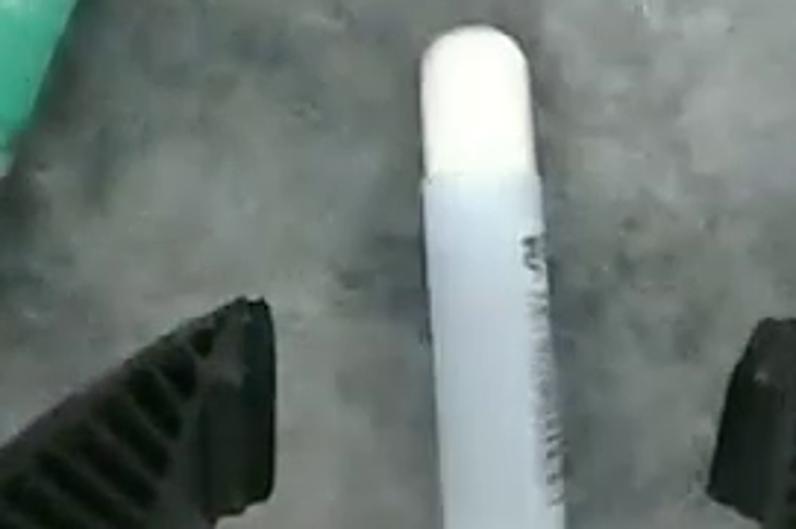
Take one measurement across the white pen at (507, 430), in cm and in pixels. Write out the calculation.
Physical size ≈ 1.3 cm
Edges: (438, 435), (558, 428)
Size in the image = sqrt((558 - 438)^2 + (435 - 428)^2) = 120 px
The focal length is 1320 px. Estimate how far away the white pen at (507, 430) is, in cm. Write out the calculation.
Depth = focal length * physical size / size in the image = 1320 * 1.3 / 120 = 14.3 cm
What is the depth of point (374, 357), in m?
0.148
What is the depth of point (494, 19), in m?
0.151
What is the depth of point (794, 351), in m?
0.121
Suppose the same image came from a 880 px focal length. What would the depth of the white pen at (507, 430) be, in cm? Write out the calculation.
Depth = focal length * physical size / size in the image = 880 * 1.3 / 120 = 9.5 cm
